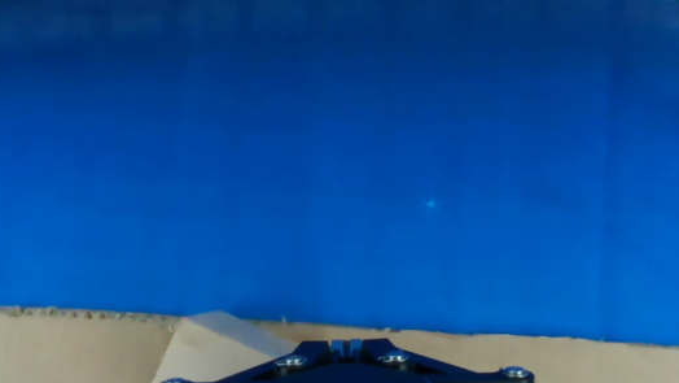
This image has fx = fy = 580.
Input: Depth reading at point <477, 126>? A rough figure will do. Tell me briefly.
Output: Estimated at 31 centimeters.
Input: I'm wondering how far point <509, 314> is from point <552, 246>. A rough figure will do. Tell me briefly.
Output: Roughly 4 centimeters in a straight line.
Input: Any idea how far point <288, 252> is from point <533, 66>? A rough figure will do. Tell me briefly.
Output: 16 centimeters
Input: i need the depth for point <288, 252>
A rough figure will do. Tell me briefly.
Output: About 31 centimeters.
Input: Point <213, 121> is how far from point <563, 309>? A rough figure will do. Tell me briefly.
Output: 21 centimeters or so.
